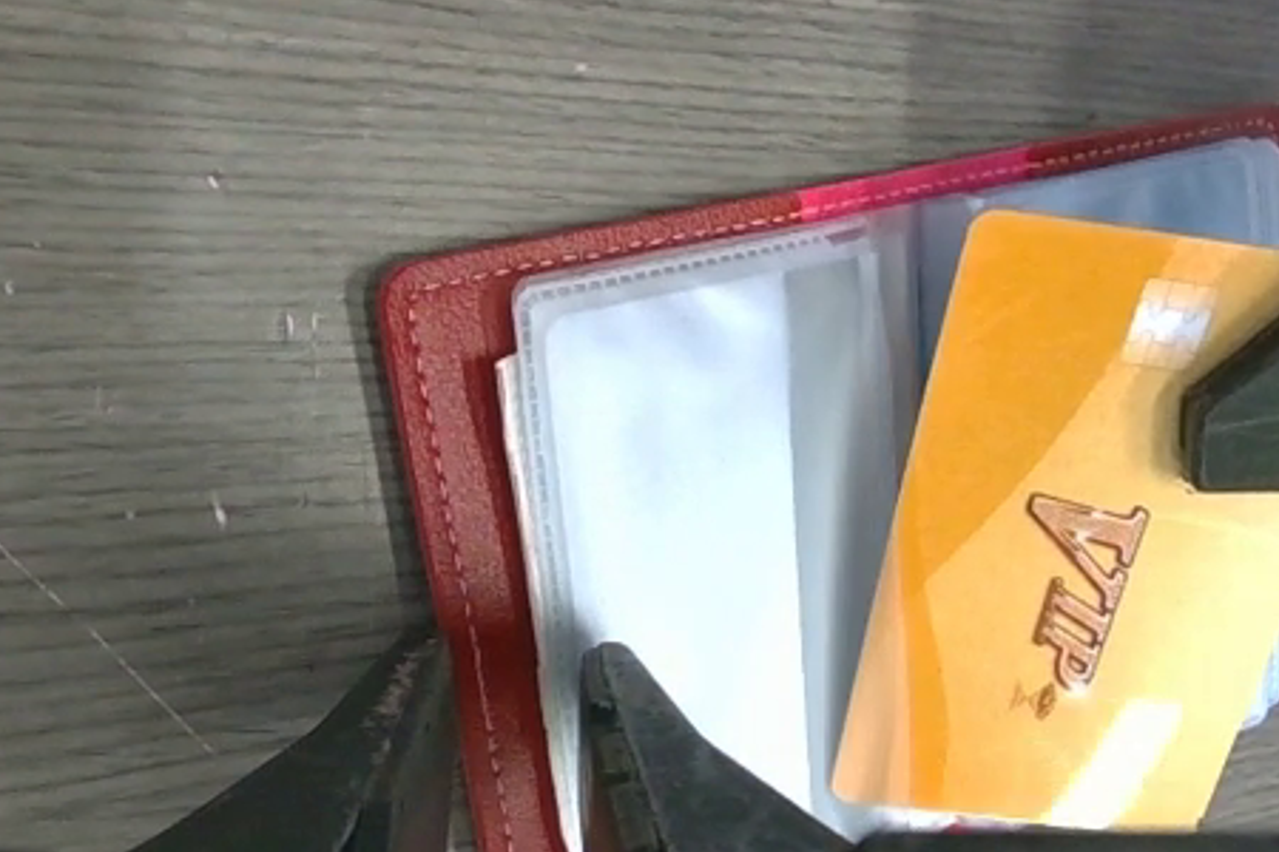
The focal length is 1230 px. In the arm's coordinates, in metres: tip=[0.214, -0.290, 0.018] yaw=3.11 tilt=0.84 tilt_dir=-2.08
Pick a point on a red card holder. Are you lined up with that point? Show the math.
Red card holder: pixel (441, 296)
Where the gripper would land if lowered straight down: (502, 668)
Offset right in the image: about -0.007 m
Offset up in the image: about 0.044 m
Image right, in the arm's axes = (cos(yaw), sin(yaw)) = (cos(3.11), sin(3.11)) = (-1.000, 0.032)
Image up, in the arm's axes = (-sin(yaw), cos(yaw)) = (-0.032, -1.000)
Move = offset right * image right + offset up * image up = -0.007 * (-1.000, 0.032) + 0.044 * (-0.032, -1.000) = (0.006, -0.044) m
New position = tip + move = (0.214, -0.290) + (0.006, -0.044) = (0.220, -0.334) m
Distance to move = sqrt(0.006^2 + (-0.044)^2) = 0.044 m
Lined up (within 0.02 m)? 0.044 >= 0.02, so no
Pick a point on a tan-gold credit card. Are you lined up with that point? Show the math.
Tan-gold credit card: pixel (1084, 580)
Where the gripper would land if lowered straight down: (502, 668)
Offset right in the image: about 0.072 m
Offset up in the image: about 0.008 m
Image right, in the arm's axes = (cos(yaw), sin(yaw)) = (cos(3.11), sin(3.11)) = (-1.000, 0.032)
Image up, in the arm's axes = (-sin(yaw), cos(yaw)) = (-0.032, -1.000)
Move = offset right * image right + offset up * image up = 0.072 * (-1.000, 0.032) + 0.008 * (-0.032, -1.000) = (-0.072, -0.006) m
New position = tip + move = (0.214, -0.290) + (-0.072, -0.006) = (0.142, -0.296) m
Distance to move = sqrt((-0.072)^2 + (-0.006)^2) = 0.072 m
Lined up (within 0.02 m)? 0.072 >= 0.02, so no
